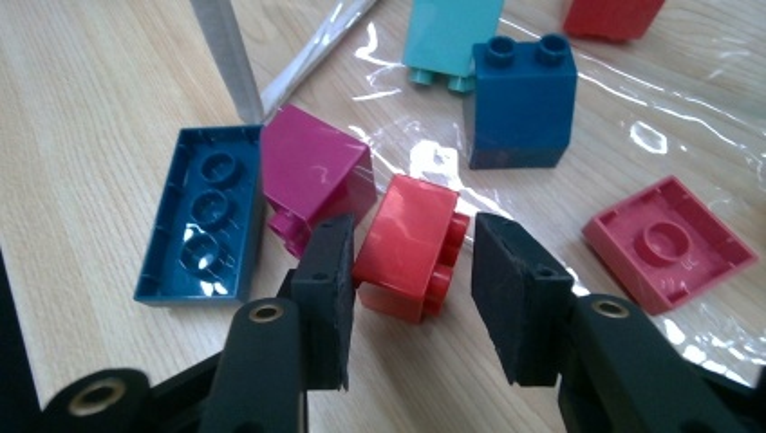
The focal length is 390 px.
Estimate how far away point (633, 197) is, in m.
0.118
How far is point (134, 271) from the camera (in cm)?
13.3
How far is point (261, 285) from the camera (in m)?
0.128
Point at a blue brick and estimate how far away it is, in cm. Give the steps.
Location: (206, 235)
Opposite edges: (160, 206), (261, 227)
Span in the image = √((261 - 160)² + (227 - 206)²) = 103 px
Real span ≈ 3.4 cm
Depth = focal length · real span / span in the image = 390 · 3.4 / 103 = 12.9 cm
